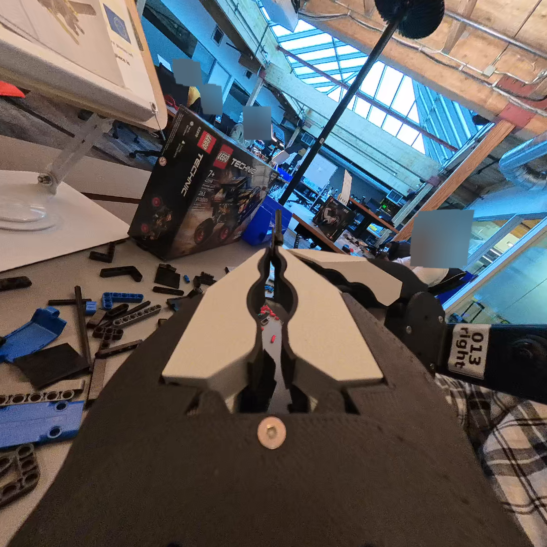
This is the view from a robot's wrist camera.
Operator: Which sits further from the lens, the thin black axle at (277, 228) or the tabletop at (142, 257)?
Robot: The tabletop.
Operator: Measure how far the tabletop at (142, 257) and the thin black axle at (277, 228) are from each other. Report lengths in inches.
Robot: Approximately 10.3 inches.
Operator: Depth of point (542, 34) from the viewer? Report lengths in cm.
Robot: Approximately 250.4 centimetres.
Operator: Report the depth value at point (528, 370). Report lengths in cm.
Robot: Approximately 13.4 centimetres.
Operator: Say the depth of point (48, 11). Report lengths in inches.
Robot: Approximately 7.4 inches.
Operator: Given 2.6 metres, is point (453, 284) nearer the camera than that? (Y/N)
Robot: Y.
